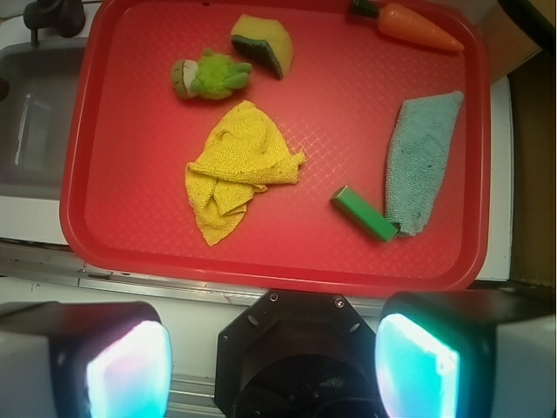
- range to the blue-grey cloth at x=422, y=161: 26.7 cm
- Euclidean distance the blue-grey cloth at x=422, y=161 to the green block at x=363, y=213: 8.1 cm
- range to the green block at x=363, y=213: 25.3 cm
